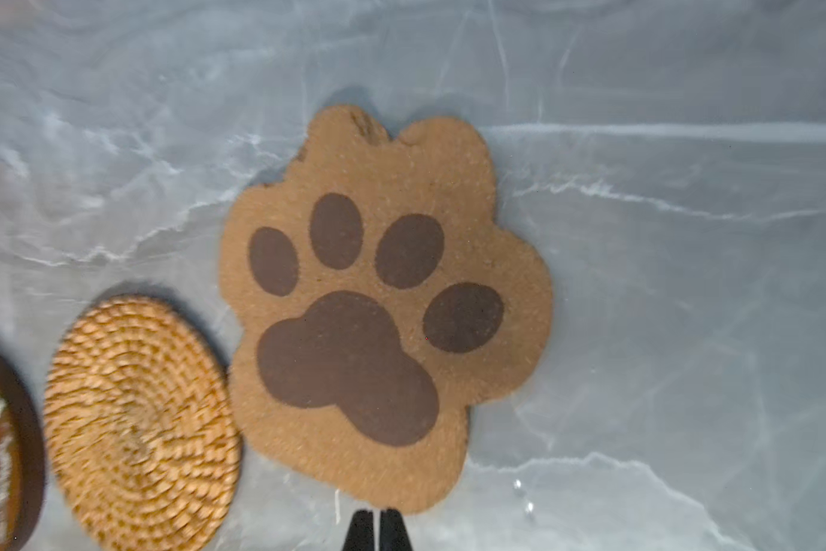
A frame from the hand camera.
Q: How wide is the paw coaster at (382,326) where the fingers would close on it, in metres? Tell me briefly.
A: The paw coaster at (382,326) has a width of 0.118 metres.
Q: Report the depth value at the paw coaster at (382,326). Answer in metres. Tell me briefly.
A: The distance between the lens and the paw coaster at (382,326) is 0.134 metres.
